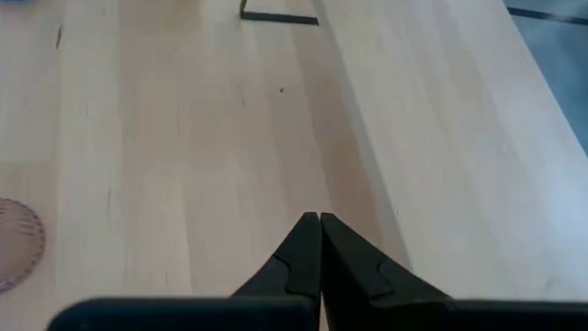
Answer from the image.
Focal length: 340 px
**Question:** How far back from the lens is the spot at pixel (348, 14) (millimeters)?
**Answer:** 229

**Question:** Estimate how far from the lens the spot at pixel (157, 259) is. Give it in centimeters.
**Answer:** 26.8

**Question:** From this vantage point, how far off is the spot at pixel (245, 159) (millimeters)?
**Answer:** 327

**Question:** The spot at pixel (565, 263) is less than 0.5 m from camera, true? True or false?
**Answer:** True.

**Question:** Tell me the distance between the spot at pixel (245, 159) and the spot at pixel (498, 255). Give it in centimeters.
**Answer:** 21.9

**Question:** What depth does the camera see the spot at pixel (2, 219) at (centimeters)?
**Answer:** 22.1

